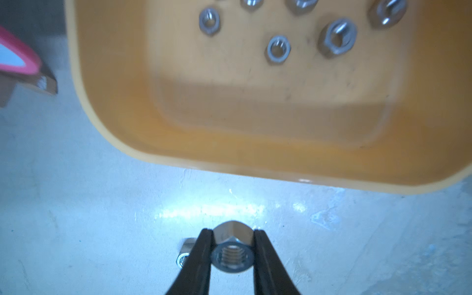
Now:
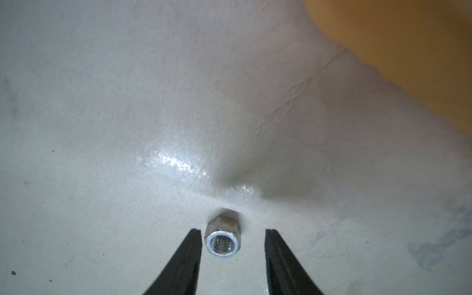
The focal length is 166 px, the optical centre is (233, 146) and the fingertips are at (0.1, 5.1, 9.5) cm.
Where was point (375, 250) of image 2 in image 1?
[292, 229]
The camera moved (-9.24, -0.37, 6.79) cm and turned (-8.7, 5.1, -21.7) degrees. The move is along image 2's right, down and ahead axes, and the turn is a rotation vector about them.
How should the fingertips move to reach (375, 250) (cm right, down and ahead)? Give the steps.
Match in image 1: (292, 229)
Lens distortion: small
With the camera's turn undone = (292, 229) rotated by (8.7, -5.1, 21.7) degrees = (246, 210)
Shift in x = 246 - 375 = -129 px
Pixels from centre = 246 - 233 = 13 px
Depth = (focal length · move right - pixels from centre · move ahead) / shift = (166 · (-9.24) - 13 · 6.79) / (-129) = (-1533.84 - 88.27) / (-129) = -1622.11 / (-129) = 12.6 cm
Right of the camera ≈ 10.9 cm
Down from the camera ≈ 7.4 cm
Offset = (right, down, depth) - fingertips = (10.9, 7.4, 12.6) - (0.1, 5.1, 9.5) = (10.8, 2.3, 3.1) cm
Between the fingers? no
